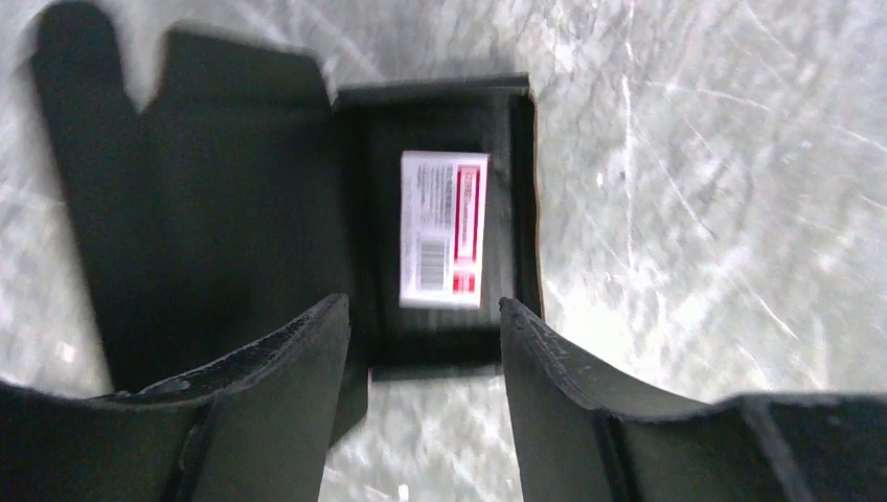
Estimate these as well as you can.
How far forward must the end effector still travel before its fingertips draw even with the barcode card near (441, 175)?
Approximately 7.2 cm.

